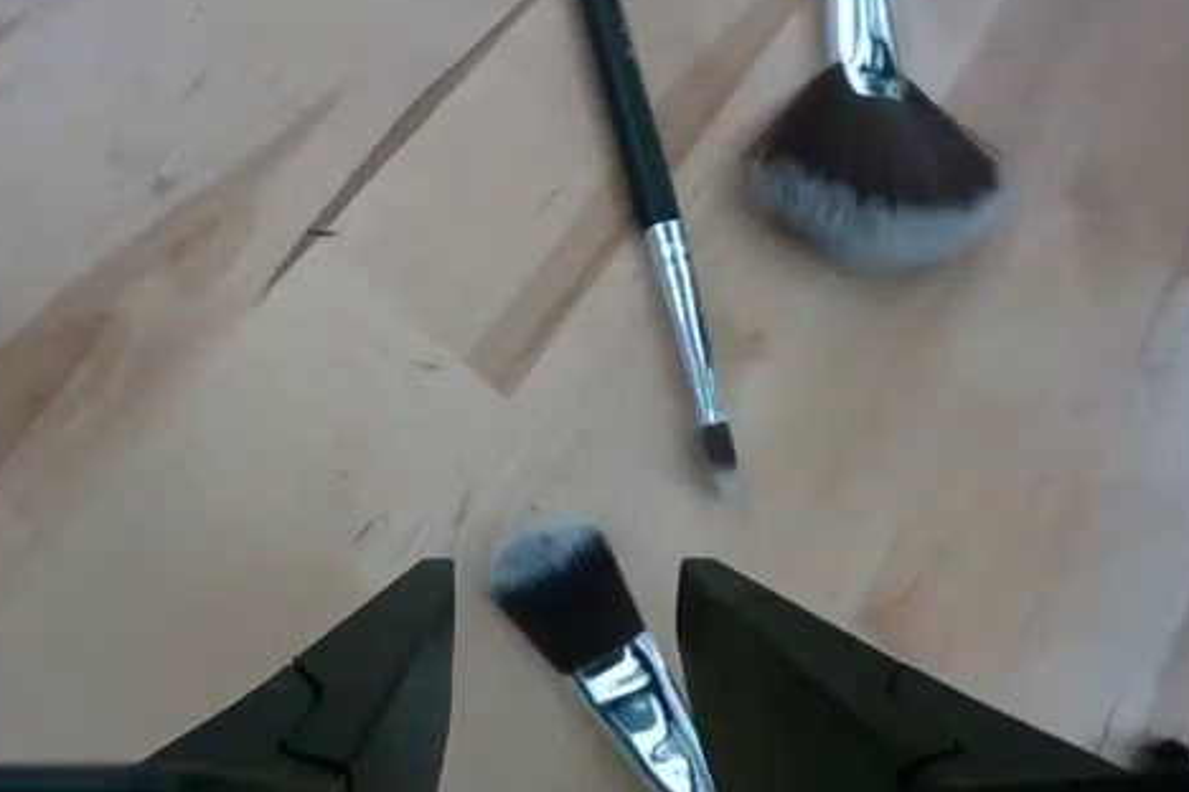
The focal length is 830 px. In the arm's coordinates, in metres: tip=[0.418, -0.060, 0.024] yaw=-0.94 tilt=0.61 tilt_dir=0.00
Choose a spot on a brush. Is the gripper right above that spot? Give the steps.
Brush: pixel (872, 173)
Going straight down, the gripper lands at: (476, 583)
Offset right in the picture ≈ 0.082 m
Offset up in the picture ≈ 0.084 m
Picture right, in the arm's axes = (cos(yaw), sin(yaw)) = (cos(-0.94), sin(-0.94)) = (0.590, -0.808)
Picture up, in the arm's axes = (-sin(yaw), cos(yaw)) = (0.808, 0.590)
Move = offset right · picture right + offset up · picture up = 0.082 · (0.590, -0.808) + 0.084 · (0.808, 0.590) = (0.116, -0.017) m
Target = tip + move = (0.418, -0.060) + (0.116, -0.017) = (0.534, -0.077) m
Length of the move = √(0.116² + (-0.017)²) = 0.117 m
Lined up (within 0.02 m)? 0.117 ≥ 0.02, so no
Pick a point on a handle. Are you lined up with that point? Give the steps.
Handle: pixel (628, 105)
Going straight down, the gripper lands at: (476, 583)
Offset right in the picture ≈ 0.030 m
Offset up in the picture ≈ 0.093 m
Picture right, in the arm's axes = (cos(yaw), sin(yaw)) = (cos(-0.94), sin(-0.94)) = (0.590, -0.808)
Picture up, in the arm's axes = (-sin(yaw), cos(yaw)) = (0.808, 0.590)
Move = offset right · picture right + offset up · picture up = 0.030 · (0.590, -0.808) + 0.093 · (0.808, 0.590) = (0.093, 0.031) m
Target = tip + move = (0.418, -0.060) + (0.093, 0.031) = (0.511, -0.029) m
Length of the move = √(0.093² + 0.031²) = 0.098 m
Lined up (within 0.02 m)? 0.098 ≥ 0.02, so no
